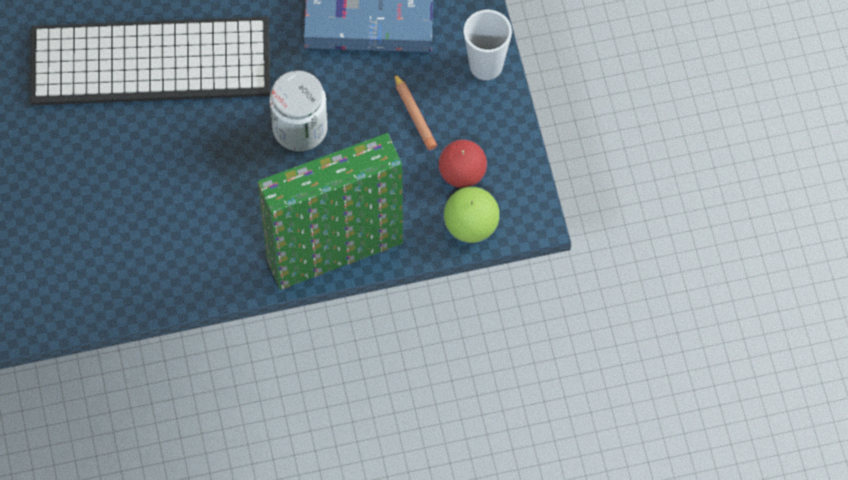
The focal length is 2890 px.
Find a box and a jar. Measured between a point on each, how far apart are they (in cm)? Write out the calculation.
Box: at (332, 211), depth ≈ 402.0 cm
Jar: at (298, 111), depth ≈ 417.8 cm
Gap in the image plane ≈ 15.6 cm
Depth gap = 417.8 − 402.0 = 15.8 cm
Total distance = √(gap in the image plane² + depth gap²) = √(15.6² + 15.8²) = 22.2 cm
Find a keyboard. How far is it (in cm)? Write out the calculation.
Pixel: (150, 61)
Edge pixels: (31, 65), (269, 56)
Apparent size = √((269 − 31)² + (65 − 56)²) = 238 px
Physical size ≈ 35.8 cm
Distance = focal length × physical size / apparent size = 2890 × 35.8 / 238 = 434.7 cm
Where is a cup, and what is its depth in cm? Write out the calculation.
Pixel: (487, 43)
Edge pixels: (466, 45), (508, 45)
Apparent size = 508 − 466 = 42 px
Physical size ≈ 6.2 cm
Distance = focal length × physical size / apparent size = 2890 × 6.2 / 42 = 426.6 cm
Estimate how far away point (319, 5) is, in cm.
433.9
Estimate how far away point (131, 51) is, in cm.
432.9
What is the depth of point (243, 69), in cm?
431.7
